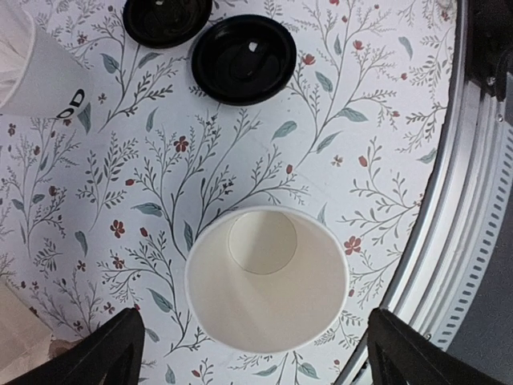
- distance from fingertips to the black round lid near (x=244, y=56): 22.1 centimetres
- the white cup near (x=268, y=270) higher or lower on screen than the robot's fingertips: higher
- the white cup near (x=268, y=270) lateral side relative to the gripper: right
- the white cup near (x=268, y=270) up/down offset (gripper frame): down by 8.7 centimetres
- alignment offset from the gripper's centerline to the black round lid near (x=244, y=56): left by 1.0 centimetres, up by 9.7 centimetres
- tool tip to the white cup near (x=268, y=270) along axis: 12.7 centimetres
